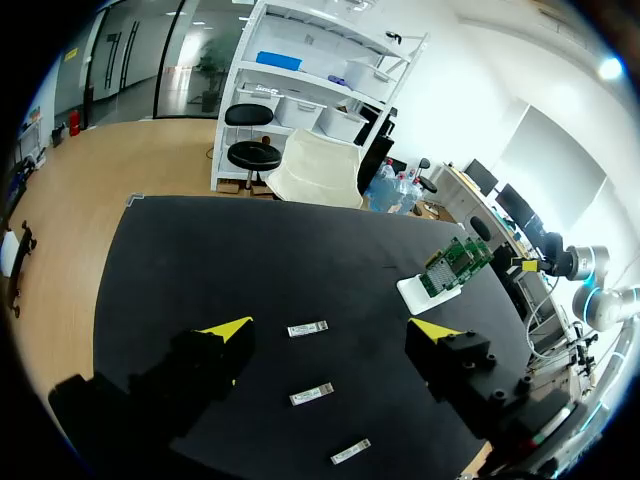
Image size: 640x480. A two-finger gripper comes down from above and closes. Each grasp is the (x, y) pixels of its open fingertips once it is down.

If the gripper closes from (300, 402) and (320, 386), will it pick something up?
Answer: No

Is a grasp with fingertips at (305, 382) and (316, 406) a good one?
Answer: Yes

